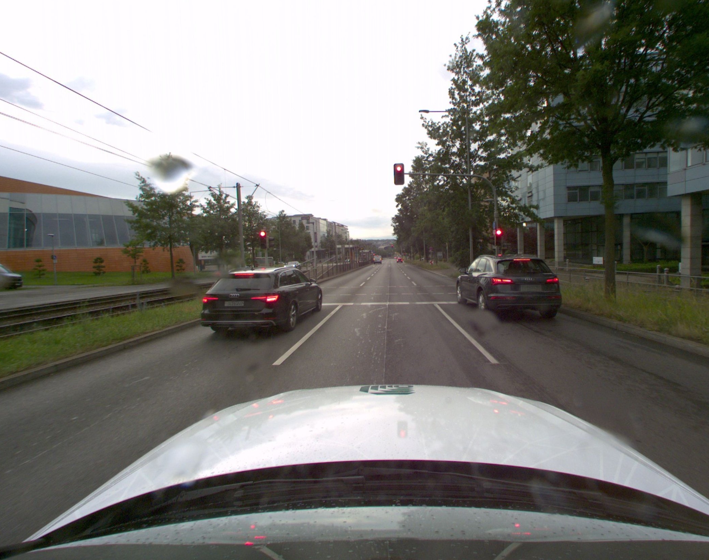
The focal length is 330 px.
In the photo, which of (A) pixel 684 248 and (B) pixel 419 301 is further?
(A) pixel 684 248

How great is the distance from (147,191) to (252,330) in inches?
1659

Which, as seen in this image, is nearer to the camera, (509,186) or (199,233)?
(509,186)

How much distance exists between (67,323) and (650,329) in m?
13.4

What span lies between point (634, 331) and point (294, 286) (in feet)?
23.5

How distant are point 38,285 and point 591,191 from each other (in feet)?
191

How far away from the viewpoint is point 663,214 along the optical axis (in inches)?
1338

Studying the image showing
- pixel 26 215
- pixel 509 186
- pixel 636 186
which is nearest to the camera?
pixel 509 186

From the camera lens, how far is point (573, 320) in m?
7.52

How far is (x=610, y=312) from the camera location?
23.4 feet

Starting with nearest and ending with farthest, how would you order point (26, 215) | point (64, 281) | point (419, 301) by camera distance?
point (419, 301)
point (64, 281)
point (26, 215)

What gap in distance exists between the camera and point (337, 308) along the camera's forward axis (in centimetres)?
1070

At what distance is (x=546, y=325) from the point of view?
23.5ft

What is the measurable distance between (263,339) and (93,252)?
176 feet

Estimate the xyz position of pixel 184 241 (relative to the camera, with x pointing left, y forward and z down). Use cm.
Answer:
(1900, 3891, -447)

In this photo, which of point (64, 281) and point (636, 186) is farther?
point (64, 281)

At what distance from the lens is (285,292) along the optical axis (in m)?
7.29

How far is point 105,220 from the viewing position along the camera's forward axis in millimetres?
57381

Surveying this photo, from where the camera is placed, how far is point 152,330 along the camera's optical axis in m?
7.51

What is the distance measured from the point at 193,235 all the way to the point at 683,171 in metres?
44.9

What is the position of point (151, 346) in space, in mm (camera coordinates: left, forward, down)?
(3730, 6552, 1193)

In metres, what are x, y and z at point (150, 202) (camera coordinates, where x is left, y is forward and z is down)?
(21.84, 37.13, -8.38)

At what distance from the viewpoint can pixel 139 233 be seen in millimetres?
41754
